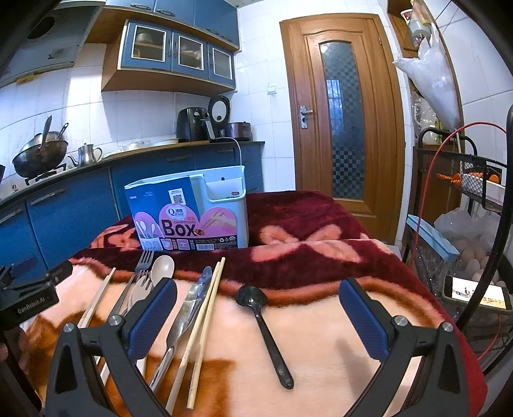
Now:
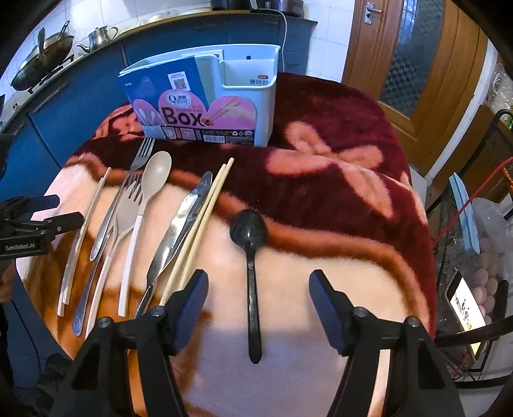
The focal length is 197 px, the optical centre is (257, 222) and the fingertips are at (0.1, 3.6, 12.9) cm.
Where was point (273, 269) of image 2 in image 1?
[278, 319]
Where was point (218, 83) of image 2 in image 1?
[206, 198]
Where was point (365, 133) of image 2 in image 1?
[322, 217]
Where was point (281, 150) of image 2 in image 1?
[260, 246]
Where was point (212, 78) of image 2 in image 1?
[201, 194]
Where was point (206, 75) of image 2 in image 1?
[197, 192]
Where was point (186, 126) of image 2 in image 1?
[181, 237]
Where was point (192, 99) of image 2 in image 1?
[187, 212]
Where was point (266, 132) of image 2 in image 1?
[246, 236]
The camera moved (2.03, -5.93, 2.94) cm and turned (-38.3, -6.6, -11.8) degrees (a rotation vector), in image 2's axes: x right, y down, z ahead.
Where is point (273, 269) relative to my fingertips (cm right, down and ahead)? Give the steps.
Same point in image 1: (278, 319)
Lens distortion: too large to triangulate
Depth ≈ 14.1 cm
Right of the camera = (x - centre x) × depth / focal length = (273 - 257) × 14.1 / 197 = 1.1 cm
Down from the camera = (y - centre y) × depth / focal length = (269 - 222) × 14.1 / 197 = 3.4 cm
Offset = (right, down, depth) - fingertips = (1.1, 3.4, 14.1) - (0.1, 3.6, 12.9) = (1.0, -0.2, 1.2) cm
Between the fingers? maybe
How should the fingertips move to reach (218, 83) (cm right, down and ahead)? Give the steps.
Same point in image 1: (206, 198)
Lens distortion: too large to triangulate
Depth ≈ 14.9 cm
Right of the camera ≈ -3.6 cm
Down from the camera ≈ -13.2 cm
Offset = (right, down, depth) - fingertips = (-3.6, -13.2, 14.9) - (0.1, 3.6, 12.9) = (-3.7, -16.8, 2.0) cm
Between the fingers? no
